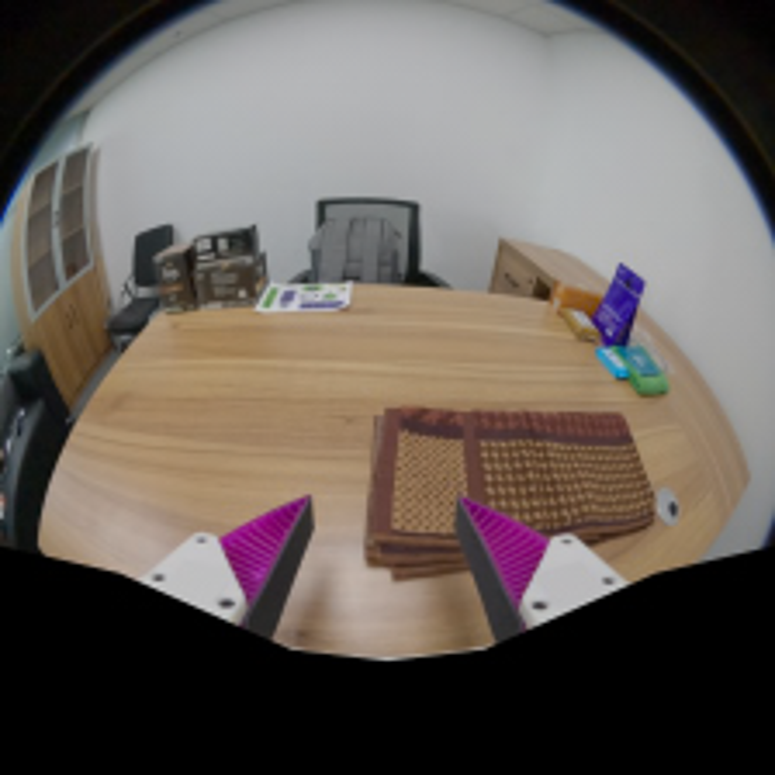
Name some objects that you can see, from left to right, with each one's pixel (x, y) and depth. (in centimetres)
- brown cardboard box: [174, 268]; 47.7 cm
- brown cardboard box: [240, 278]; 52.7 cm
- white printed paper: [278, 295]; 61.0 cm
- gray backpack: [340, 247]; 96.7 cm
- black chair: [403, 216]; 106.1 cm
- wooden cabinet: [534, 271]; 100.4 cm
- orange box: [562, 295]; 63.4 cm
- brown checkered cloth: [582, 475]; 28.7 cm
- purple snack bag: [614, 316]; 53.9 cm
- blue packet: [614, 361]; 48.1 cm

